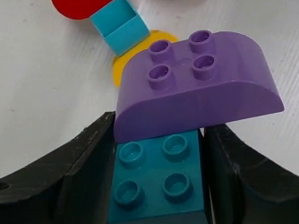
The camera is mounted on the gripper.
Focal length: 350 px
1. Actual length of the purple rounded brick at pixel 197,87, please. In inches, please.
Around 2 inches
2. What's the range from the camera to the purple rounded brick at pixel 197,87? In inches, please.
Around 5 inches
